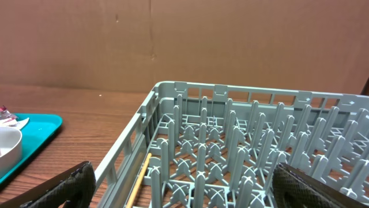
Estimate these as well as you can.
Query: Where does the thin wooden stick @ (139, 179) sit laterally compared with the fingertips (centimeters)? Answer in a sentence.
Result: The arm's lateral step to align the jaws with the thin wooden stick @ (139, 179) is 6.7 cm to the left.
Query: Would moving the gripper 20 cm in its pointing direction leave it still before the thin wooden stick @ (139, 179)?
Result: No
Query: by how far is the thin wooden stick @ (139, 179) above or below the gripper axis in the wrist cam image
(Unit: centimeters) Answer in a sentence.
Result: The TCP, moving up or down in the tool frame to center on the thin wooden stick @ (139, 179), needs to go 15.2 cm down.
